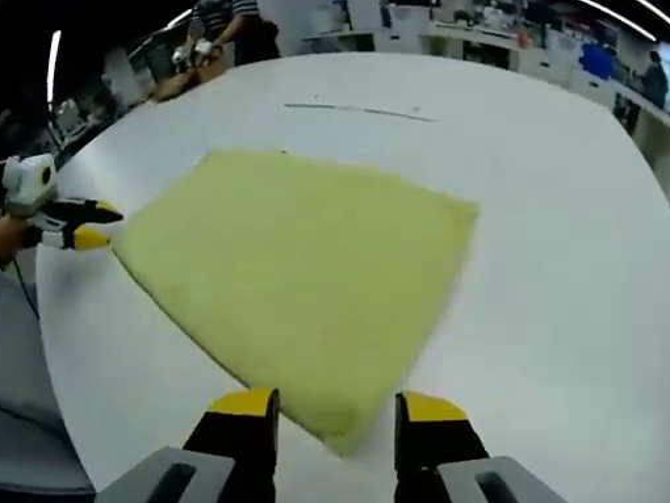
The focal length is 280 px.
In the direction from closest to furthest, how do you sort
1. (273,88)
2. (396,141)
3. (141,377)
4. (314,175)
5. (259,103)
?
(141,377), (314,175), (396,141), (259,103), (273,88)

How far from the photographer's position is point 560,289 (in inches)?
5.90

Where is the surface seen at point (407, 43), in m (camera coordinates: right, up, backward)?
(0.581, 1.661, -1.717)

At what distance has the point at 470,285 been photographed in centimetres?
16.8

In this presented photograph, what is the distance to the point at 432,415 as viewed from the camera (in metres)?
0.079

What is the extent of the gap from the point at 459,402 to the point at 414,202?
162mm

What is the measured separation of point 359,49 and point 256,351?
2.900 meters

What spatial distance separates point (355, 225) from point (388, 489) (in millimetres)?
184

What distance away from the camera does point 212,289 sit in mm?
202

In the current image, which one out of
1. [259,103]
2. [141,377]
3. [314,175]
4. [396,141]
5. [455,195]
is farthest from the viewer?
[259,103]

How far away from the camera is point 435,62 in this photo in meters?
0.650

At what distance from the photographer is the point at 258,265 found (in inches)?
8.23

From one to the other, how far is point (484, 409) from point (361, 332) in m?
0.086

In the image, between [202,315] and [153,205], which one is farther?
[153,205]

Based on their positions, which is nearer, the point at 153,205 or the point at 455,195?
the point at 455,195

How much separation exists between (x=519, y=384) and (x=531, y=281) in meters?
0.074

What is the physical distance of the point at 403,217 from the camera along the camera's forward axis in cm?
21.9

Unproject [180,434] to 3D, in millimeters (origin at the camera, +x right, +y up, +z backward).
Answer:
(-99, -116, -131)

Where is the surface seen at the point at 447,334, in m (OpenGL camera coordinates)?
(0.067, -0.048, -0.151)

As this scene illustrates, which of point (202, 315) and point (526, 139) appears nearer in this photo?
point (202, 315)

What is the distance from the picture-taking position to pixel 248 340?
0.170m

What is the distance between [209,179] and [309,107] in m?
0.244

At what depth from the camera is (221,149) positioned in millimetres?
386
